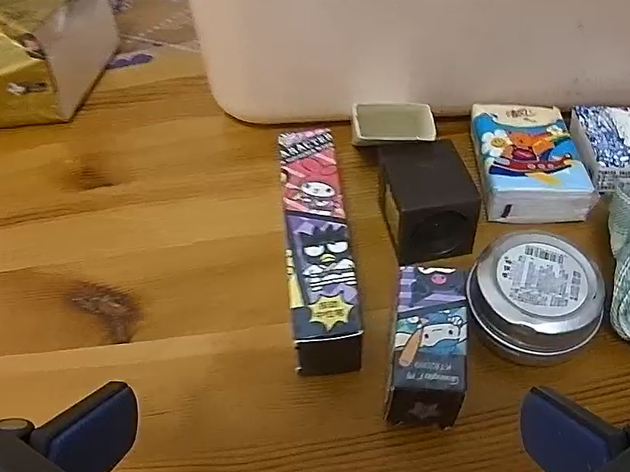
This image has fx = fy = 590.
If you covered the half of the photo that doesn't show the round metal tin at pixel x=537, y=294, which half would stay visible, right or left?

right

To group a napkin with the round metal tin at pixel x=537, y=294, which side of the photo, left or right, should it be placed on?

right

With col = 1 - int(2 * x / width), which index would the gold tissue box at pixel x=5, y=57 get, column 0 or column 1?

column 1

